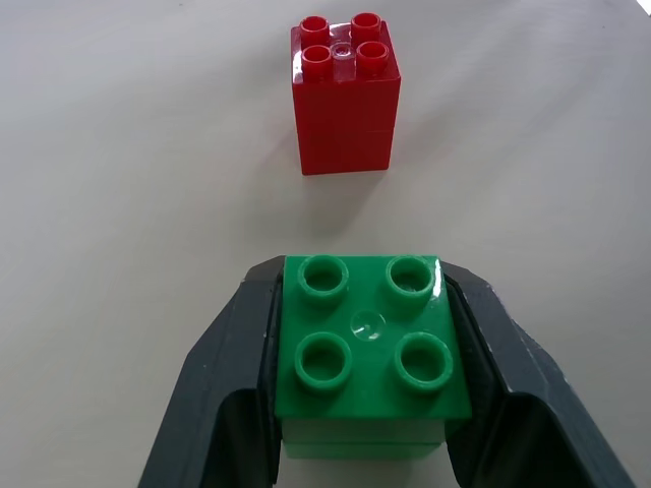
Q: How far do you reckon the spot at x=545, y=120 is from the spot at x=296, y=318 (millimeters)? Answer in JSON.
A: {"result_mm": 141}
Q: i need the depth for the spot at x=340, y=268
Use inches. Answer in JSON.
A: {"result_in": 3.0}
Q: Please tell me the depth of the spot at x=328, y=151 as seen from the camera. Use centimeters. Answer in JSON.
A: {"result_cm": 14.5}
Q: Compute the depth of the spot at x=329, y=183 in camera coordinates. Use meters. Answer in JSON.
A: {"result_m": 0.151}
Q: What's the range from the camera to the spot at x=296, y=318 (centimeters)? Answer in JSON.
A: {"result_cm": 7.4}
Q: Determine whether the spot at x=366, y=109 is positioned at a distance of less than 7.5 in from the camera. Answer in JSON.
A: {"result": true}
